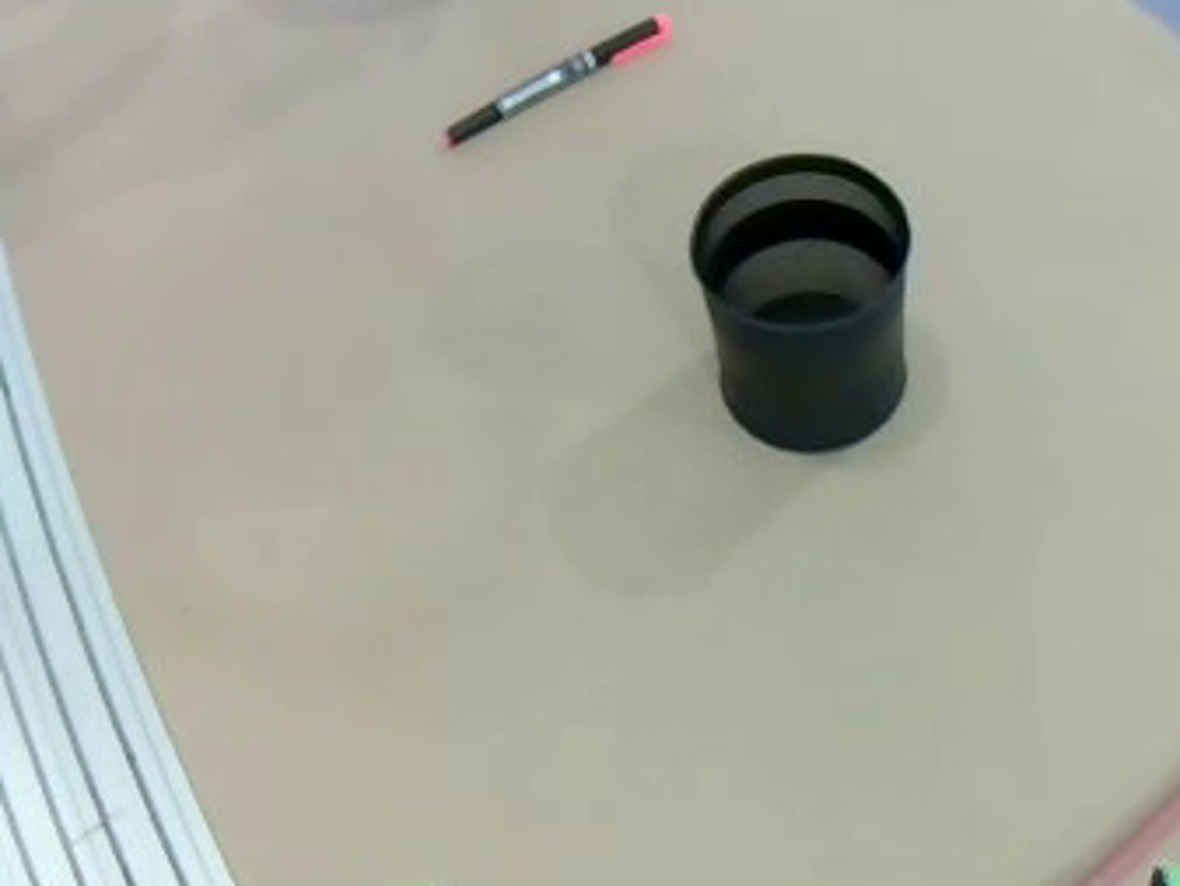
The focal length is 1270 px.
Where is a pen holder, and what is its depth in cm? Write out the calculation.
Location: (803, 236)
Endpoints: (800, 155), (800, 450)
Span in the image = 450 - 155 = 295 px
Physical span ≈ 12.2 cm
Distance = focal length · physical span / span in the image = 1270 · 12.2 / 295 = 52.5 cm
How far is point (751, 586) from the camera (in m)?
0.52
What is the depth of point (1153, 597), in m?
0.50
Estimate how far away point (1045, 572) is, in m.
0.51
